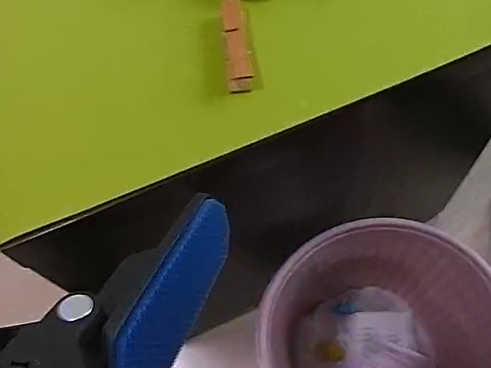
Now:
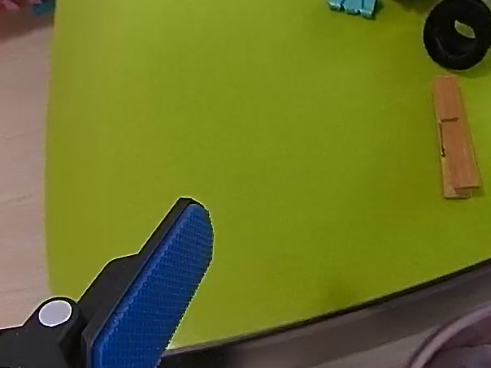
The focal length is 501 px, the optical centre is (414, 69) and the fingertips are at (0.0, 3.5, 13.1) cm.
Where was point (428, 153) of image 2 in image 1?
[216, 61]
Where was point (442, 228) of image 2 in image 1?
[225, 114]
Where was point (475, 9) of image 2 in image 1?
out of view
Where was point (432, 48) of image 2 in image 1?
out of view
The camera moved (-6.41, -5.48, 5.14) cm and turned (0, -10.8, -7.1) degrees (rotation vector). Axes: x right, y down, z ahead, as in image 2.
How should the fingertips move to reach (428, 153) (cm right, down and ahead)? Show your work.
Same point in image 1: (216, 61)
Lens distortion: large, but it has little effect on this depth
Without the rotation = (216, 61) rotated by (0, 10.8, 7.1) degrees = (321, 44)
Parallax in y = 44 - 153 = -109 px
Pixels from centre = 44 - 69 = -25 px
Depth = (focal length * move down - pixels from centre * move ahead) / parallax = (501 * (-5.48) - (-25) * 5.14) / (-109) = (-2745.48 - (-128.5)) / (-109) = -2616.98 / (-109) = 24.0 cm
Right of the camera = (x - centre x) * depth / focal length = (428 - 414) * 24.0 / 501 = 0.7 cm
Down from the camera = (y - centre y) * depth / focal length = (153 - 69) * 24.0 / 501 = 4.0 cm
Offset = (right, down, depth) - fingertips = (0.7, 4.0, 24.0) - (0.0, 3.5, 13.1) = (0.7, 0.5, 10.9) cm
Is that point where the fingertips would close? no
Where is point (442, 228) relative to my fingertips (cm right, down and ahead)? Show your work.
Same point in image 1: (225, 114)
Lens distortion: large, but it has little effect on this depth
Without the rotation = (225, 114) rotated by (0, 10.8, 7.1) degrees = (323, 95)
Parallax in y = 95 - 228 = -133 px
Pixels from centre = 95 - 69 = 26 px
Depth = (focal length * move down - pixels from centre * move ahead) / parallax = (501 * (-5.48) - 26 * 5.14) / (-133) = (-2745.48 - 133.64) / (-133) = -2879.12 / (-133) = 21.6 cm
Right of the camera: about 1.3 cm
Down from the camera: about 7.2 cm
Offset = (right, down, depth) - fingertips = (1.3, 7.2, 21.6) - (0.0, 3.5, 13.1) = (1.3, 3.7, 8.5) cm
Is that point where the fingertips would close? no
